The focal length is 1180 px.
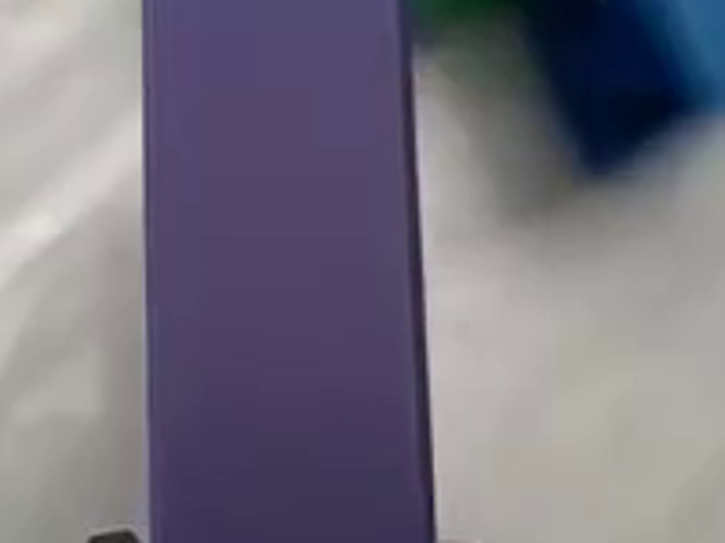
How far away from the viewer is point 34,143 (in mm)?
159

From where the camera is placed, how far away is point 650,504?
0.171m

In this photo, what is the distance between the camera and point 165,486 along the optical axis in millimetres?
92

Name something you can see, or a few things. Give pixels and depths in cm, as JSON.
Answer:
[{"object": "long purple block", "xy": [278, 286], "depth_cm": 9.7}]

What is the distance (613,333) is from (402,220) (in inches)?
3.25

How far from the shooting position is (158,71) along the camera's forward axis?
0.329ft

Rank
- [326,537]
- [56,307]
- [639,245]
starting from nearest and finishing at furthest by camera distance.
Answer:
[326,537] → [56,307] → [639,245]

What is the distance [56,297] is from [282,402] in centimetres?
7.0

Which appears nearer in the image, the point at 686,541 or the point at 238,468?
the point at 238,468

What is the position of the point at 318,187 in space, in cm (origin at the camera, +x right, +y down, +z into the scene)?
(-0.4, -0.7, 9.9)

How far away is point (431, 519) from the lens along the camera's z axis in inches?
3.70

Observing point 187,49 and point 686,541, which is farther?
point 686,541

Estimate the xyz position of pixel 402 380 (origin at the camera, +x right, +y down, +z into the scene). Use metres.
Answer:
(0.003, 0.009, 0.096)

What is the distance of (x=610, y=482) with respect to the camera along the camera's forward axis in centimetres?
17.0

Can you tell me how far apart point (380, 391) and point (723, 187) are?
10.2cm

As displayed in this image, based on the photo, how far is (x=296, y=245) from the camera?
9.8cm

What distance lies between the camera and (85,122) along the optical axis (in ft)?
0.530

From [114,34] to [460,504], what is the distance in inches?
3.17
